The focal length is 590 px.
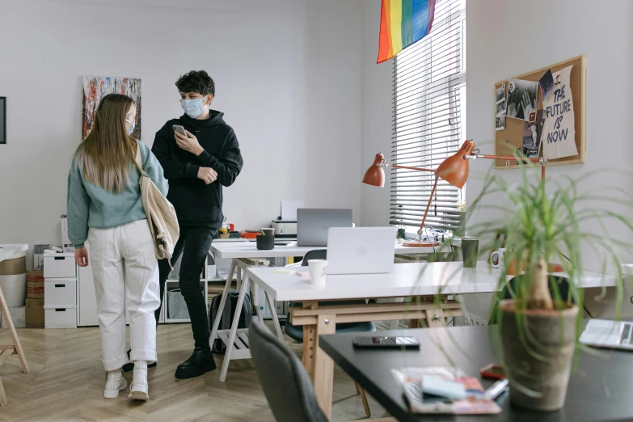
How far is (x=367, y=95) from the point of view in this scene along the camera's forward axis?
546cm

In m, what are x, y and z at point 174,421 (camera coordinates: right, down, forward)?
(-0.64, 0.95, 2.64)

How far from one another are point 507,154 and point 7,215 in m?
3.97

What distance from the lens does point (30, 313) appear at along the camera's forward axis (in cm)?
461

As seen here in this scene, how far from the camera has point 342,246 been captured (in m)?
2.31

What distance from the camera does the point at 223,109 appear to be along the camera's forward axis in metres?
5.20

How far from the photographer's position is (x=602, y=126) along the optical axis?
2.55 m

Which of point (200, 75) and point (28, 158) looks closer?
point (200, 75)

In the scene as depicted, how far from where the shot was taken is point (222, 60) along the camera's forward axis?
17.1 ft

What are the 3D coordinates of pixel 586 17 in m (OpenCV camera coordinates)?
(1.22, -0.87, 2.64)

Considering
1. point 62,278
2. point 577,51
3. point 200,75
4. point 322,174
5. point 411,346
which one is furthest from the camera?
point 322,174

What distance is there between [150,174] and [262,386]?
2.10 meters

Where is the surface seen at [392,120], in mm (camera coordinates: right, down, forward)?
(637, -762, 4906)

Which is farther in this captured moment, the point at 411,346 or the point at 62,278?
the point at 62,278

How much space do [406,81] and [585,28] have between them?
2.13m

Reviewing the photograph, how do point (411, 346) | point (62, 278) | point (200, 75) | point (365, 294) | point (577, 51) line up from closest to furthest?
point (411, 346)
point (365, 294)
point (577, 51)
point (200, 75)
point (62, 278)

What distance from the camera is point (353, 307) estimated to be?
2203mm

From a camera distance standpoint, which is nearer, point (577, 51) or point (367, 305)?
point (367, 305)

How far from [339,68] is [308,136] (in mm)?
723

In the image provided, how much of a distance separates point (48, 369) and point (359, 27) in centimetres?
397

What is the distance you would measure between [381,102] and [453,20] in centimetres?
128

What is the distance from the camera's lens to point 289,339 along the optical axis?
4.16 metres

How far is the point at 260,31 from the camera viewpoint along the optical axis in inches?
209
